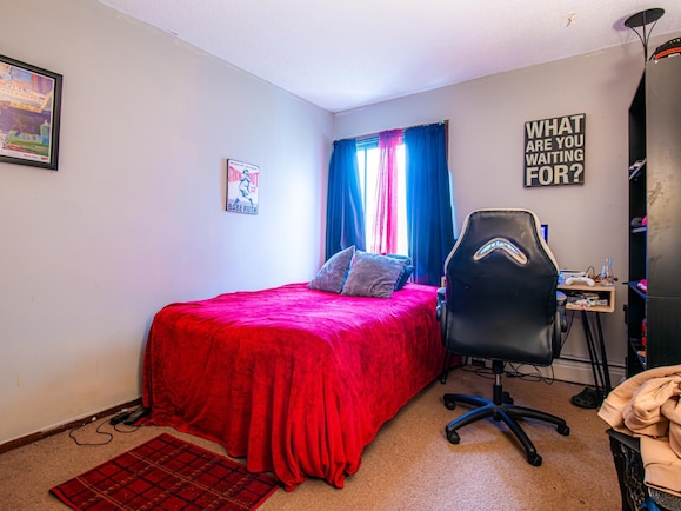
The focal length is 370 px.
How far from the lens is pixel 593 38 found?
261 cm

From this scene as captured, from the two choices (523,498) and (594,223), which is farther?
(594,223)

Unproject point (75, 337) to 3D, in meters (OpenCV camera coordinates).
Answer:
(-1.53, 0.47, 2.22)

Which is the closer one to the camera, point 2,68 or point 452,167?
point 2,68

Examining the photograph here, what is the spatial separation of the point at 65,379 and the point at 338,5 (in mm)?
2741

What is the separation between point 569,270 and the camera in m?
2.90

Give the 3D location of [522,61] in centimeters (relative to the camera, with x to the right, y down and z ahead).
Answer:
(148, -157, 299)

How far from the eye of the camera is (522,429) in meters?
2.13

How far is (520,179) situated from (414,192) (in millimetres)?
926

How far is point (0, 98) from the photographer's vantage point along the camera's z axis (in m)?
1.93

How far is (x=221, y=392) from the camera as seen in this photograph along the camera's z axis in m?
1.94

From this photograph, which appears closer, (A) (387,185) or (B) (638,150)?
(B) (638,150)

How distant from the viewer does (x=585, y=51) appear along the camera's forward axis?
280 cm

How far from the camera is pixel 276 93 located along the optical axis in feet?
11.6

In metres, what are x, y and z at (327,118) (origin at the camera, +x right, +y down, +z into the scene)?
(-0.14, -1.53, 4.18)

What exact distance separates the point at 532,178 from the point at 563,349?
1.40 meters

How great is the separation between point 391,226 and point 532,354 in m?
2.12

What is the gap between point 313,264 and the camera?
407cm

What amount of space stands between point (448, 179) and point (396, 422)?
7.11 feet

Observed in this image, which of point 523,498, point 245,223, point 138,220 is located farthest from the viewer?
point 245,223

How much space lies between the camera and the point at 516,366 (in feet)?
10.3

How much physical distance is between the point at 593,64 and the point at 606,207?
1104 millimetres

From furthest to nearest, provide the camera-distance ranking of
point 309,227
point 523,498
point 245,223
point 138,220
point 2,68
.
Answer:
1. point 309,227
2. point 245,223
3. point 138,220
4. point 2,68
5. point 523,498
